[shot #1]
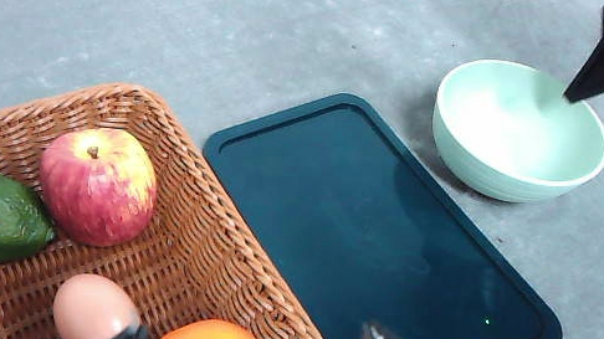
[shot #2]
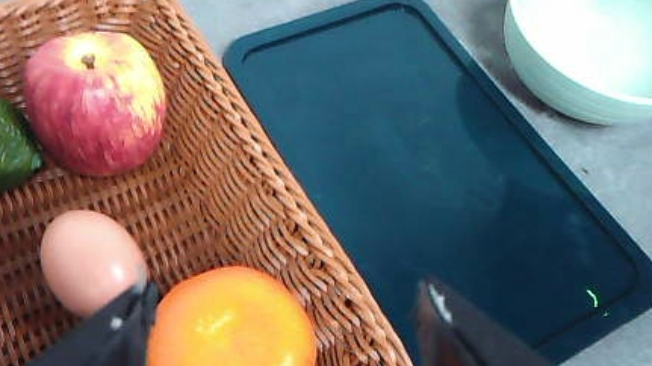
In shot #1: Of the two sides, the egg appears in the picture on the left.
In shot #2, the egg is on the left.
